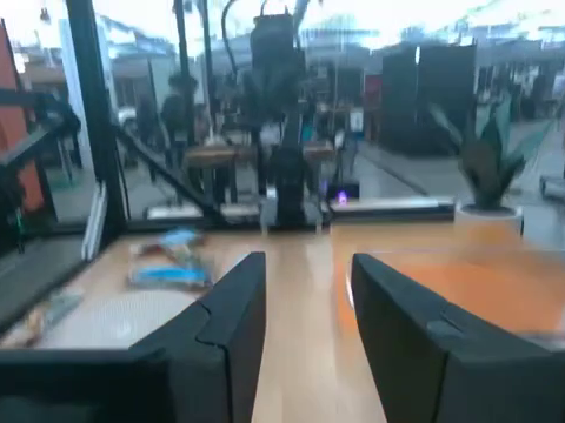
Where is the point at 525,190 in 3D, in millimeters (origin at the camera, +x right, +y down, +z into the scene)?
(2146, -182, 3375)

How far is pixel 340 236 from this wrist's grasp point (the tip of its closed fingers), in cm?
56.9

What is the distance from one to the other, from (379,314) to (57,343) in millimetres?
433

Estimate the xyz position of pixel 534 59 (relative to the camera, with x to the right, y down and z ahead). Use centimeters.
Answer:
(253.6, -153.1, 383.3)

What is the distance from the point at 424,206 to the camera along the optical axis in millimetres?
775

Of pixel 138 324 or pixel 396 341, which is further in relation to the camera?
pixel 138 324

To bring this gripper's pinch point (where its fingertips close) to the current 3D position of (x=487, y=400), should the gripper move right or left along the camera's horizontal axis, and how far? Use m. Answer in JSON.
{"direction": "right", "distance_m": 0.018}

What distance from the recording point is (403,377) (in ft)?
0.246

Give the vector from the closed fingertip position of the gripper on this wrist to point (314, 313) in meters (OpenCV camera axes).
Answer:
(0.030, 0.105, 0.357)

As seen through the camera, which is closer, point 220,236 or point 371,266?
point 371,266

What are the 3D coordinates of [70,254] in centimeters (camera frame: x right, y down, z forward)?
(-38.0, 7.7, 67.5)

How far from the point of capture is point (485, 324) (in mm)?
66

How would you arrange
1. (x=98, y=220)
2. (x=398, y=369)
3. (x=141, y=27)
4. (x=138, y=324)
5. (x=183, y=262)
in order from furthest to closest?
(x=141, y=27) → (x=98, y=220) → (x=183, y=262) → (x=138, y=324) → (x=398, y=369)

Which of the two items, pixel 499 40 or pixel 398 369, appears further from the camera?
pixel 499 40

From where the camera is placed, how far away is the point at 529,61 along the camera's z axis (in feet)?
12.625

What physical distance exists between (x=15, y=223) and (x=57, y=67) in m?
3.771

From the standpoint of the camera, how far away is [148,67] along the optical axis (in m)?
3.579

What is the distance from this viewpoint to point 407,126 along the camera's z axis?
4.275 meters

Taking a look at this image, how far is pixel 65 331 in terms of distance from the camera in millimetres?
428

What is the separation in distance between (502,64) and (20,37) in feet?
15.521

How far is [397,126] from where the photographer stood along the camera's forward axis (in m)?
4.328

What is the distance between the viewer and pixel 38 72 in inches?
147.65

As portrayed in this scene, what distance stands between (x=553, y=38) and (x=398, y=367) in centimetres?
484.8

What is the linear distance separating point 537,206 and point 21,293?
135.25 inches

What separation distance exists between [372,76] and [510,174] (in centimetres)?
374.8

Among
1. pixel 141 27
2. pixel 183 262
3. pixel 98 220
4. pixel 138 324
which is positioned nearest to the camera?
pixel 138 324

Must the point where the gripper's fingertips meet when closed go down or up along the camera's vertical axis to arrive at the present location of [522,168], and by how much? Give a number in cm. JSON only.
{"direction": "up", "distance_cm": 8.3}
